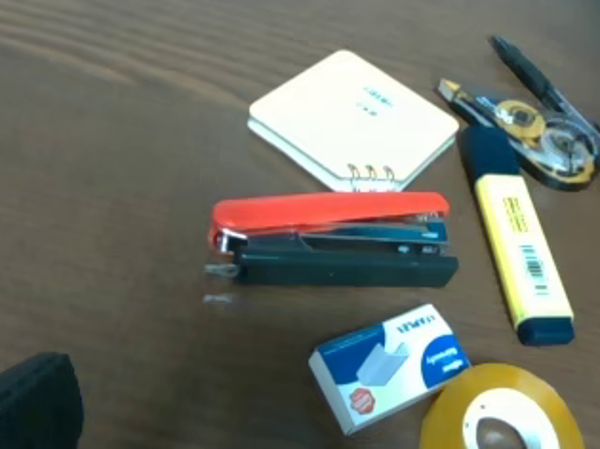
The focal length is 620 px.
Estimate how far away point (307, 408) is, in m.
0.220
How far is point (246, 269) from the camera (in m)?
0.240
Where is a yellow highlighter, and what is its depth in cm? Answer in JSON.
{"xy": [541, 314], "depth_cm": 25.3}
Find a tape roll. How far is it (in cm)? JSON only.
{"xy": [496, 390], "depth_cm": 22.1}
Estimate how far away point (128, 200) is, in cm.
26.0
